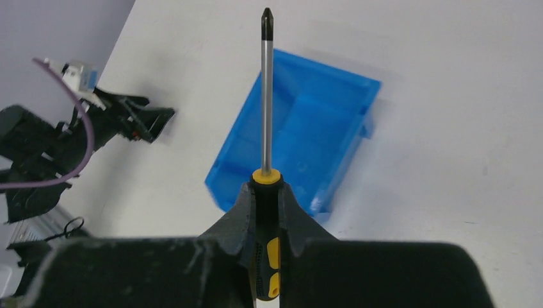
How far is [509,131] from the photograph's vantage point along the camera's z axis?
0.343 m

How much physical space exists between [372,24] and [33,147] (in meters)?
0.540

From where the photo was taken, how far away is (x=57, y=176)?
16.87 inches

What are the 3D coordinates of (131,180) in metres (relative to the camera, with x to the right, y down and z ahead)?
(-0.291, 0.050, 0.570)

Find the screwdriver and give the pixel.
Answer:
[266,128]

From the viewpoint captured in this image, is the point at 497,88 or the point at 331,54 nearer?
the point at 497,88

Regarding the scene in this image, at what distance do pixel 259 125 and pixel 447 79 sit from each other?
0.271m

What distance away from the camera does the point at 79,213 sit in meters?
0.610

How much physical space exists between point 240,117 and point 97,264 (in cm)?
34.7

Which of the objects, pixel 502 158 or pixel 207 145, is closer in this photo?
pixel 502 158

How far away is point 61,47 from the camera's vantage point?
0.644m

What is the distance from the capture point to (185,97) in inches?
22.04

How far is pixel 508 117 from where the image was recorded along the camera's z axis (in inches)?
13.64

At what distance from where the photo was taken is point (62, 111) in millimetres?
688

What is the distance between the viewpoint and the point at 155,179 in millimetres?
546

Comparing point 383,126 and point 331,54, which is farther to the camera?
point 331,54

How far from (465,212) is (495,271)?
0.234 feet

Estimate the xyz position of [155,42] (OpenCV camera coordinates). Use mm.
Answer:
(-266, -261, 627)
